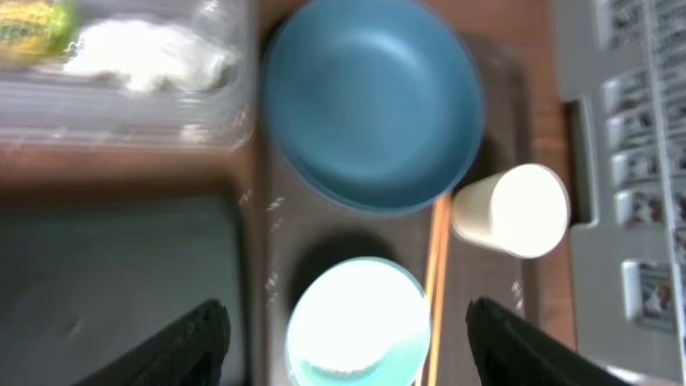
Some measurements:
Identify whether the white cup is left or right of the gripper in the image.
right
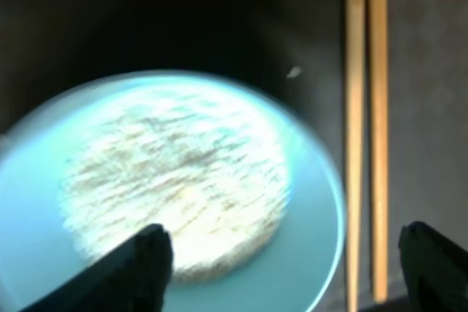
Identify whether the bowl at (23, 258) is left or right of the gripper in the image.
left
